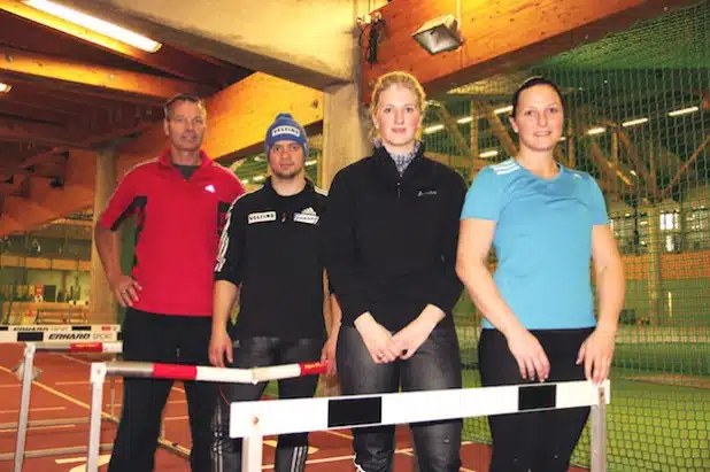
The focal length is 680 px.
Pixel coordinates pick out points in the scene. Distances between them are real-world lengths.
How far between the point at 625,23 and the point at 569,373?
3.05 metres

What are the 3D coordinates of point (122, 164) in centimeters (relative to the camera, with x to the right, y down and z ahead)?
(-395, -121, 1159)

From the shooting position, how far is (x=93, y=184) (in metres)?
13.7

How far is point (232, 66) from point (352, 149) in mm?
3339

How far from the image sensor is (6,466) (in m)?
4.34

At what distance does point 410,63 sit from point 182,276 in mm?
3508

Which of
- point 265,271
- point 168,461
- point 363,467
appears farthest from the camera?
point 168,461

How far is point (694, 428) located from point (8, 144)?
12.5m

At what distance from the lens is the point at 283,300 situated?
8.46 ft

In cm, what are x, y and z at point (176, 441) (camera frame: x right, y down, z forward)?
(-139, 160, 530)

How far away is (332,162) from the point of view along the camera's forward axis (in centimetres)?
617

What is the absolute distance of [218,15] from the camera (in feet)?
18.1

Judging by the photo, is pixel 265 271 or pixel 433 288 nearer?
pixel 433 288

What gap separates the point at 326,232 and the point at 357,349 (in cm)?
35

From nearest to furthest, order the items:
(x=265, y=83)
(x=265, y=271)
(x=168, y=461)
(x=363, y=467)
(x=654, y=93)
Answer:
(x=363, y=467), (x=265, y=271), (x=168, y=461), (x=654, y=93), (x=265, y=83)

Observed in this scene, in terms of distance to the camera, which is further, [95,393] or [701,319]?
[701,319]

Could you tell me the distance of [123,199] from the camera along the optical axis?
2885mm

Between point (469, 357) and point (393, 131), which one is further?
point (469, 357)

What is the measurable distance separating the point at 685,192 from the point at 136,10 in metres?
6.35

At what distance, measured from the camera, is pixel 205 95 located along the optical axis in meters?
9.30

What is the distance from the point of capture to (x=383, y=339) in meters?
1.89

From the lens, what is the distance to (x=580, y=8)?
14.2ft

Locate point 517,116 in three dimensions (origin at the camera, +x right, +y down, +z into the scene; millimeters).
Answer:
(483, -355, 2029)
